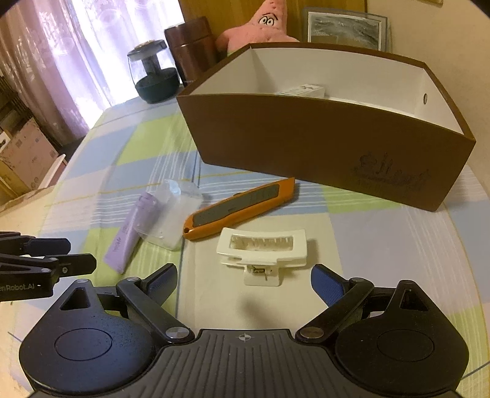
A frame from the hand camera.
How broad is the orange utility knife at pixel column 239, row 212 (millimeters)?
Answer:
33
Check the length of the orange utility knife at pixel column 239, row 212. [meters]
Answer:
0.142
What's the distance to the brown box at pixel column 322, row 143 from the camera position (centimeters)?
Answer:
22.2
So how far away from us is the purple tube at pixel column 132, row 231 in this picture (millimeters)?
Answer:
267
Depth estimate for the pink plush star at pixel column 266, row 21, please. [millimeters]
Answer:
398
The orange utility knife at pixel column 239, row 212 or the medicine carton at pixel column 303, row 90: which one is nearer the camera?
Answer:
orange utility knife
